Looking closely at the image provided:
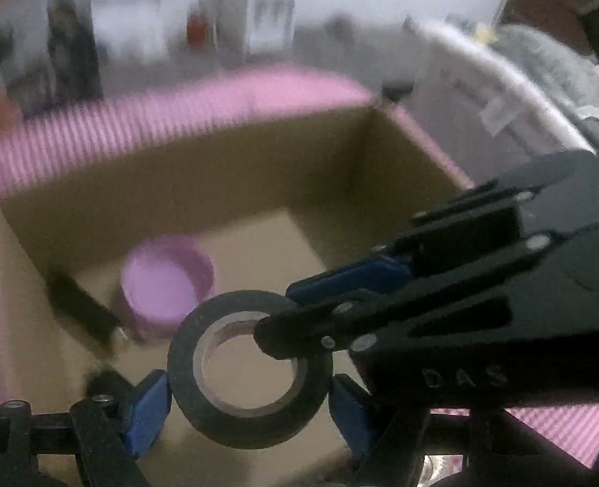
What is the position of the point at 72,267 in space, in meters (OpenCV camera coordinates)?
(-0.174, 0.016, 0.279)

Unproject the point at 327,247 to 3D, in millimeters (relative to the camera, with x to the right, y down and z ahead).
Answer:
(24, 4, 353)

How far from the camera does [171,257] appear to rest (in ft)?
0.986

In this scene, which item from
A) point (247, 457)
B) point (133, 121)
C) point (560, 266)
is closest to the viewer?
point (560, 266)

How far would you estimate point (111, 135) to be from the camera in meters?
0.378

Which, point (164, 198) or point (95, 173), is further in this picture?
point (164, 198)

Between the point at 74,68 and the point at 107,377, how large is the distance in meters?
0.956

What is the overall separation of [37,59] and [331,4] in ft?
4.971

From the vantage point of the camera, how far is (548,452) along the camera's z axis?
0.218 ft

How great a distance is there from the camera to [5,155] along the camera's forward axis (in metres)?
0.323

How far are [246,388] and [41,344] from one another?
0.139 m

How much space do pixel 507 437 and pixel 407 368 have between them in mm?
32

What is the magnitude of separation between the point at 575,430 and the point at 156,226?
0.415 m

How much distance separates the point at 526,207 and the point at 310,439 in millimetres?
216

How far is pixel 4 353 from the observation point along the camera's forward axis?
0.141 metres

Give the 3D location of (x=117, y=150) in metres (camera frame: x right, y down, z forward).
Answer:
(-0.114, -0.062, 0.237)

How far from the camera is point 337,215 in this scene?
38.1 centimetres

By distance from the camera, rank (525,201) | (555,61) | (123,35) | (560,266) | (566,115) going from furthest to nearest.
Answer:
(123,35)
(555,61)
(566,115)
(525,201)
(560,266)

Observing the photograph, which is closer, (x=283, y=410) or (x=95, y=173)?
(x=283, y=410)

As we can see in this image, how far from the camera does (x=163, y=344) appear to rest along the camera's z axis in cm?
27.0

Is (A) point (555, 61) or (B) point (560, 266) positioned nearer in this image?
(B) point (560, 266)

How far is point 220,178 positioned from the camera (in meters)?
0.303

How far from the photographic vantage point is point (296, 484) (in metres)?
0.228
